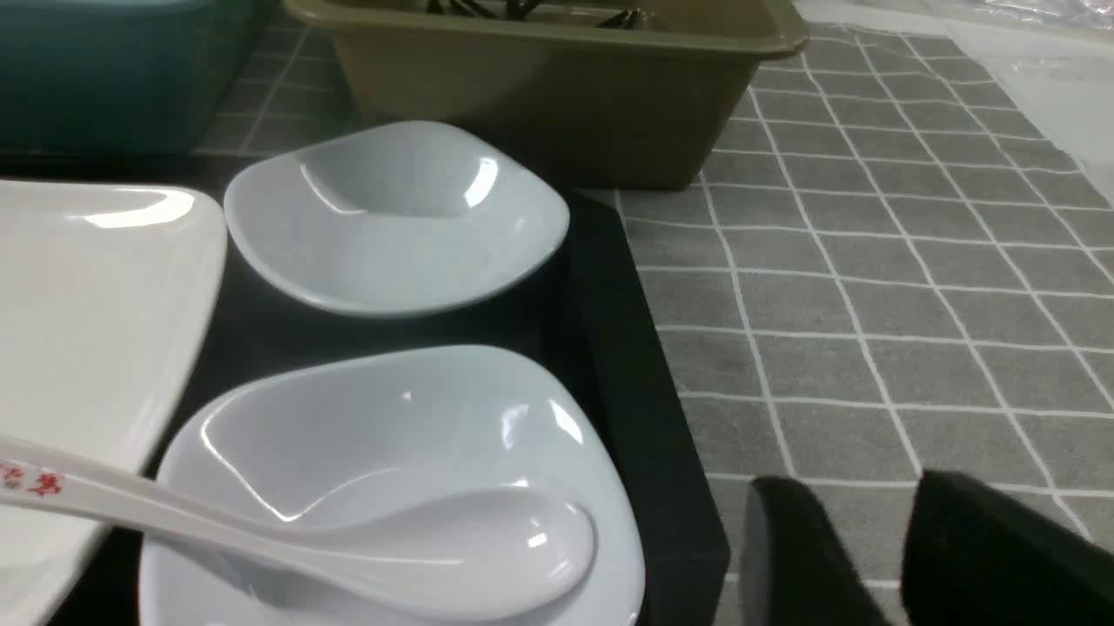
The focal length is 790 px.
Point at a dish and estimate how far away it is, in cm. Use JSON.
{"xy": [392, 220], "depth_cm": 35.7}
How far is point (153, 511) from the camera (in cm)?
20.5
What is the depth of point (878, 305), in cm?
35.5
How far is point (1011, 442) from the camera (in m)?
0.300
